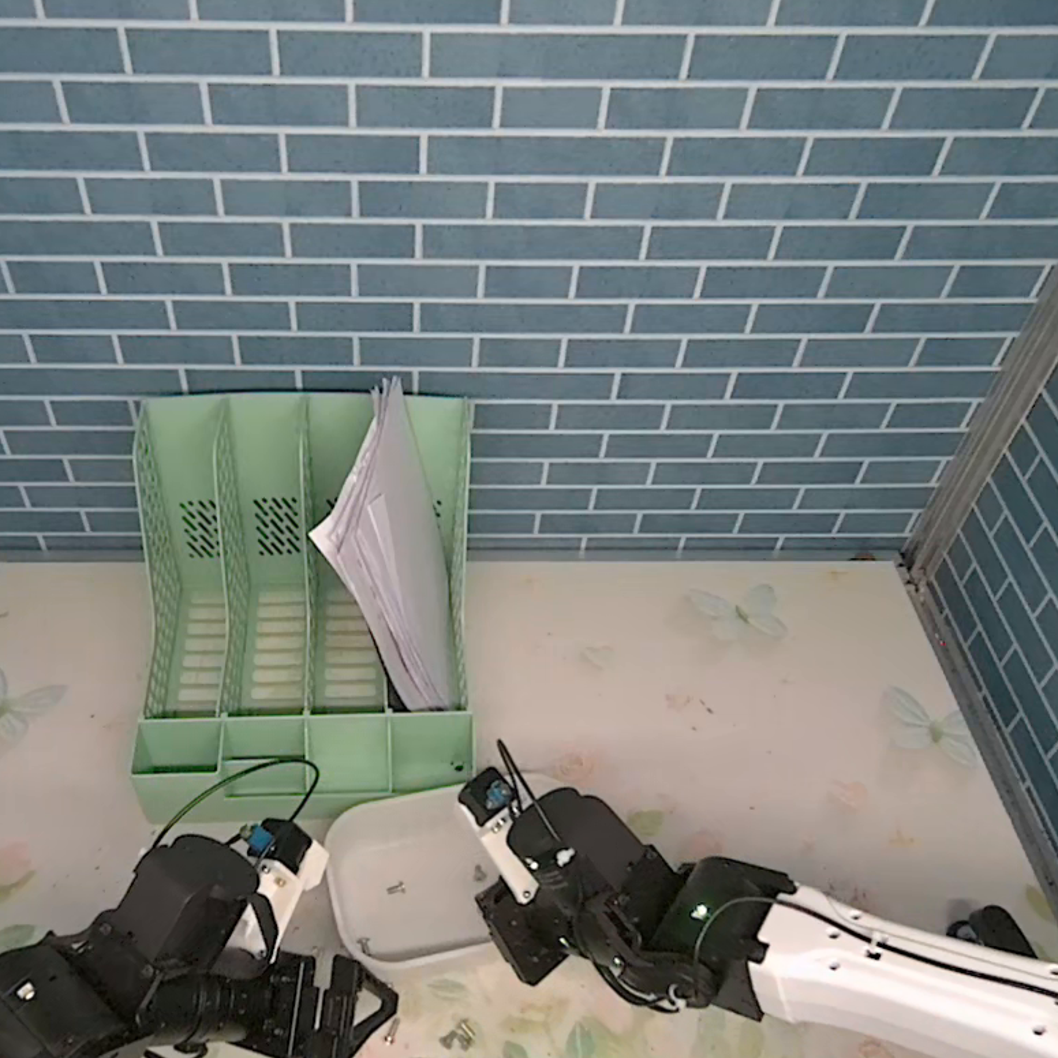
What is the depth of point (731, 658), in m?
1.145
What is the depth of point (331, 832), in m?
0.921
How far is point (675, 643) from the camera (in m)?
1.161
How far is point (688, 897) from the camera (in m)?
0.598
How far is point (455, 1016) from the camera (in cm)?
87.9
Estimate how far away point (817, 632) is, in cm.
117.2
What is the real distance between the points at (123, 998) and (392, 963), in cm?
33.0
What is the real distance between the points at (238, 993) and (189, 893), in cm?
11.3
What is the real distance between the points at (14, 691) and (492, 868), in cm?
55.6
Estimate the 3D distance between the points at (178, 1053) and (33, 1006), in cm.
13.6
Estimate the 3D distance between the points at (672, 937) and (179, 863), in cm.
28.7
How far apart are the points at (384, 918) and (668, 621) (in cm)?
49.1
